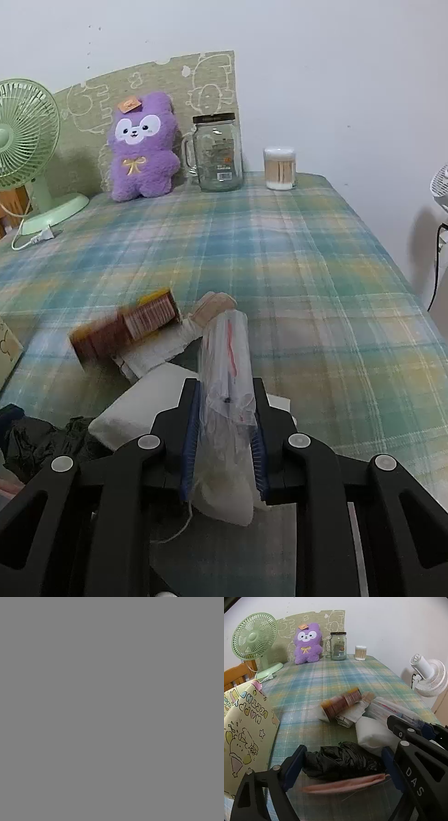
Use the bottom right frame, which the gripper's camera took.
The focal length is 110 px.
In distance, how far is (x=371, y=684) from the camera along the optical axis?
28.0cm

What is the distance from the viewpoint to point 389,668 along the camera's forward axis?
2.030 feet

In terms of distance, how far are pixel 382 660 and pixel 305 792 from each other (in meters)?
0.724

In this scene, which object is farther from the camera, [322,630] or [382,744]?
[322,630]

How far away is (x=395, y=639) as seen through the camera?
1.579ft

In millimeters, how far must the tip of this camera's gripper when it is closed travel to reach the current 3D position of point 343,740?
28

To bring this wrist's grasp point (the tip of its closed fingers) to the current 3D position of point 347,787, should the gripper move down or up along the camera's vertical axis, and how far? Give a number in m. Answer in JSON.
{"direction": "down", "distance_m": 0.029}

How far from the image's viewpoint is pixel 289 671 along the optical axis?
0.397 m

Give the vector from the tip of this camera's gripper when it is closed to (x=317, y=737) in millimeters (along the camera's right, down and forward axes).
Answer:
(-38, -1, 34)

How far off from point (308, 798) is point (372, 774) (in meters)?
0.084

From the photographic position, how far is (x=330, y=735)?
6.42 inches

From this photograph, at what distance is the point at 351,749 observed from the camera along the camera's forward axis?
0.102 m

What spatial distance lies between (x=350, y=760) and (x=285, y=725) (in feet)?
0.459

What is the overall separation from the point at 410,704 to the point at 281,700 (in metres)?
0.319

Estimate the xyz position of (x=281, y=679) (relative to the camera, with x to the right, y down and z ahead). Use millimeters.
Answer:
(-201, -110, 343)

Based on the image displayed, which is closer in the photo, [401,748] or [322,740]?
[401,748]

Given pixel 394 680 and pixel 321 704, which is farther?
pixel 394 680

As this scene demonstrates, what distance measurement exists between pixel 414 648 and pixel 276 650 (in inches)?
35.12

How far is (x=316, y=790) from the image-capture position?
0.083 meters

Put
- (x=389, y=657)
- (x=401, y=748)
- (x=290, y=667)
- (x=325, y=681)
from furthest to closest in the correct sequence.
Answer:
(x=389, y=657) → (x=290, y=667) → (x=325, y=681) → (x=401, y=748)

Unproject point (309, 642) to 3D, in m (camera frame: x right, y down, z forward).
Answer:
(-0.127, -0.309, 0.408)

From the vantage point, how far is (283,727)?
178mm

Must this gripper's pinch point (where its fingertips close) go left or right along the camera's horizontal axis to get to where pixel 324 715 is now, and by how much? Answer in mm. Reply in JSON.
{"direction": "left", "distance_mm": 26}

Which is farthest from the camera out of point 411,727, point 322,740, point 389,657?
point 389,657

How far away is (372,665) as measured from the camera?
0.419 metres

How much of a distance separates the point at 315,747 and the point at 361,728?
7.3cm

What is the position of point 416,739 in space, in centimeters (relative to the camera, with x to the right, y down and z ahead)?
(6.3, 2.3, 6.3)
